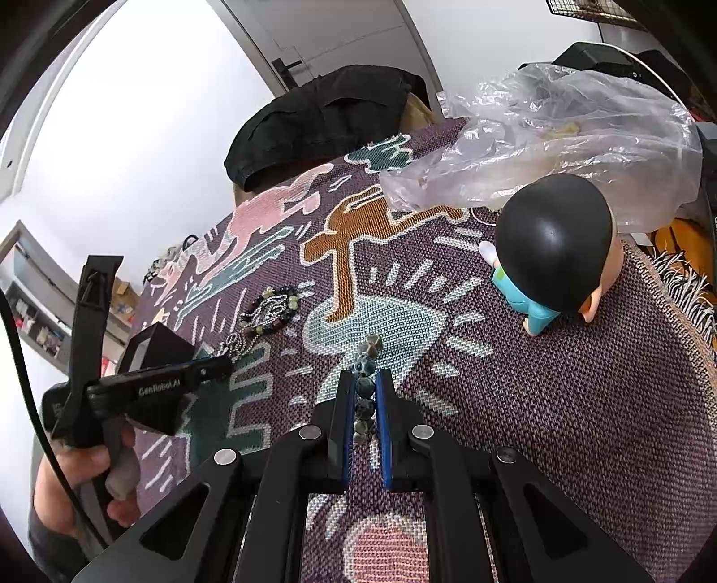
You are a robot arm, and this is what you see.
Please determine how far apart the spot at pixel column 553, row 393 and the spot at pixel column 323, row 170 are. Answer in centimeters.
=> 40.7cm
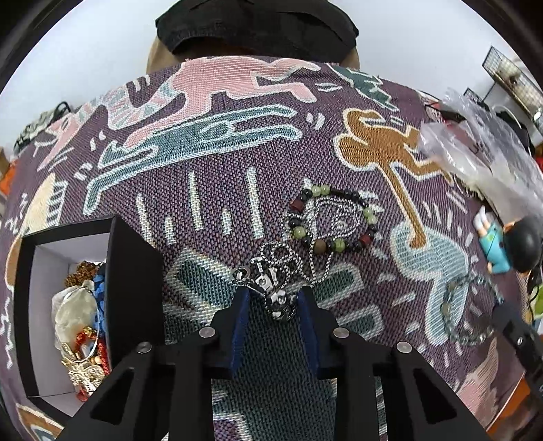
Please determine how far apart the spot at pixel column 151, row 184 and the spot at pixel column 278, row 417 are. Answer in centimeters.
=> 19.5cm
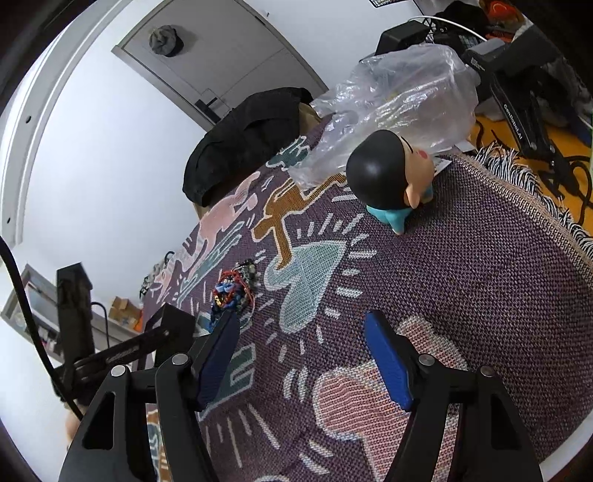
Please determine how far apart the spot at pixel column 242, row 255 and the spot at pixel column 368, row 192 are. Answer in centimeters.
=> 24.9cm
